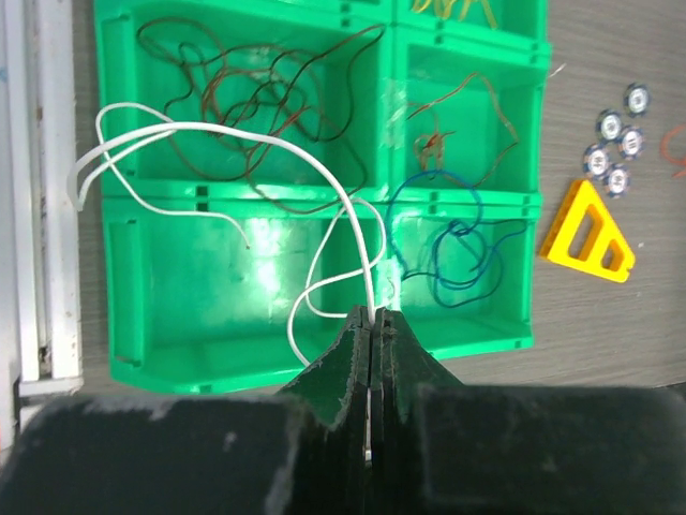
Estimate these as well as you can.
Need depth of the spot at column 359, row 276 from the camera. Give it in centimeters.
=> 36.6 centimeters
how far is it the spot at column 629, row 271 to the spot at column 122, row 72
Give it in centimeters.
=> 55.8 centimeters
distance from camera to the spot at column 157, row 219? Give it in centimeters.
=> 35.2 centimeters
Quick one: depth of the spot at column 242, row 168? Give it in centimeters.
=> 36.5 centimeters
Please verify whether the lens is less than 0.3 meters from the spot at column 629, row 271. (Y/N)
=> N
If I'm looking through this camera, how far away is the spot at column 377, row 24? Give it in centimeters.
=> 30.9 centimeters
